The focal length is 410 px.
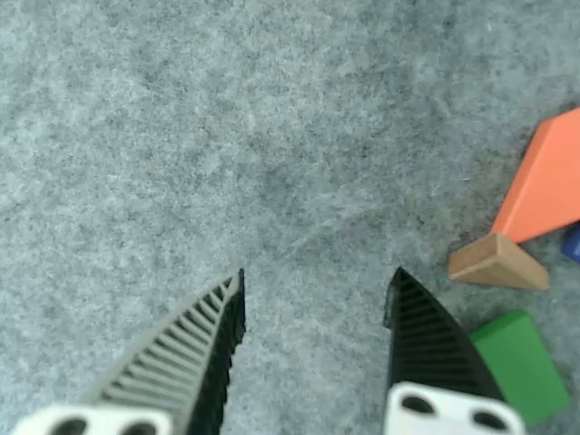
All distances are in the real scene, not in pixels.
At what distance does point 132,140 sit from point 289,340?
87mm

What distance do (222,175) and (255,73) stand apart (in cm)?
3.6

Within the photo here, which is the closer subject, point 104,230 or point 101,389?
point 101,389

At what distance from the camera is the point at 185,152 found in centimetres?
14.0

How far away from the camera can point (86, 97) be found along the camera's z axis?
0.456 ft

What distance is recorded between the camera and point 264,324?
0.468 feet

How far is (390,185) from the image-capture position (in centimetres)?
14.0

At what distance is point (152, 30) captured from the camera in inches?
5.45

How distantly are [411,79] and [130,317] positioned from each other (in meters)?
0.126

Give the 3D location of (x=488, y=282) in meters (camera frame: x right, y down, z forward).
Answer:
(0.067, 0.022, 0.133)

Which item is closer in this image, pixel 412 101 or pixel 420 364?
pixel 420 364

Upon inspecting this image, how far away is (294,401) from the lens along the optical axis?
0.477 ft

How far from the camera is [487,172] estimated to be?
0.140 meters

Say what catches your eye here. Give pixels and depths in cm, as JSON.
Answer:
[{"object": "orange wooden parallelogram", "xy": [546, 178], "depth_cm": 13.0}]

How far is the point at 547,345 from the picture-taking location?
14.3 centimetres

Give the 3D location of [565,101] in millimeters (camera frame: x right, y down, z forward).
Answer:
(96, -38, 139)

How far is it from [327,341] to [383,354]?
0.020 m
